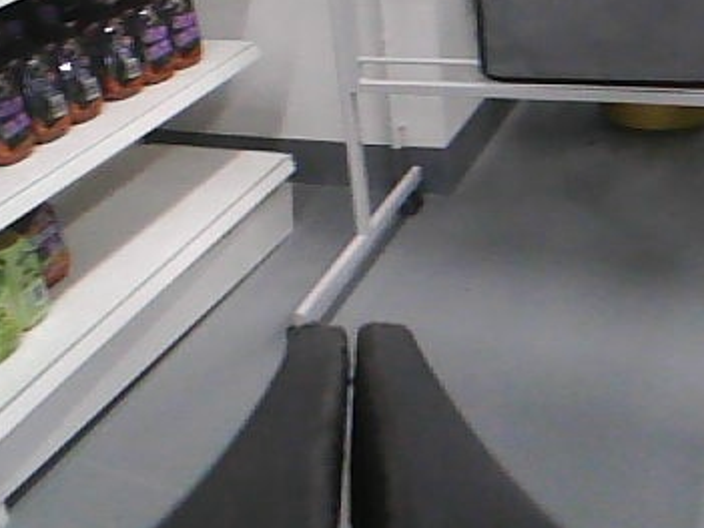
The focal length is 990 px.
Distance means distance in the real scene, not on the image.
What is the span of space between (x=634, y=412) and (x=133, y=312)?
0.819 meters

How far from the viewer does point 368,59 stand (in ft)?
5.642

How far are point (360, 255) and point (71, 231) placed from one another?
585 mm

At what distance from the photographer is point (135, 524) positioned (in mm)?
1312

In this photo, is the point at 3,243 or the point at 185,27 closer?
the point at 3,243

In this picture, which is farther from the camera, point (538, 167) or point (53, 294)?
point (538, 167)

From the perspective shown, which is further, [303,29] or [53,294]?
[303,29]

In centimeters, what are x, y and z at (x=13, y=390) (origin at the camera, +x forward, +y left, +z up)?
(148.4, 49.3, -18.2)

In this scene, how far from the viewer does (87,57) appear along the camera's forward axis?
1689mm

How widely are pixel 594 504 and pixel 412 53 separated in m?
1.104

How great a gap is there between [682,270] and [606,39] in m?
0.398

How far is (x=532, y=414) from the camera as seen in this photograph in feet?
4.464

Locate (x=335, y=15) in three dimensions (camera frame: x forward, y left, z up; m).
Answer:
(1.681, 0.028, 0.429)

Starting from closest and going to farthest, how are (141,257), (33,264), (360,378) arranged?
(360,378) → (33,264) → (141,257)

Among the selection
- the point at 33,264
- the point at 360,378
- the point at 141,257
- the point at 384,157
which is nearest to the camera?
the point at 360,378

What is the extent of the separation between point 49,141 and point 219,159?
40.6cm

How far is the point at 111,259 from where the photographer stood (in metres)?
1.797

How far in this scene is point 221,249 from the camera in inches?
66.85

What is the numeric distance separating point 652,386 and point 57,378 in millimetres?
866

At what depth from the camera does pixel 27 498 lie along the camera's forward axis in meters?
1.523

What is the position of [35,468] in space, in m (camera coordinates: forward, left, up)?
(1.537, 0.473, -0.302)

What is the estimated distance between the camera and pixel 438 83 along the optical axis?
159.5cm

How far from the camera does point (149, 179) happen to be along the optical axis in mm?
2073
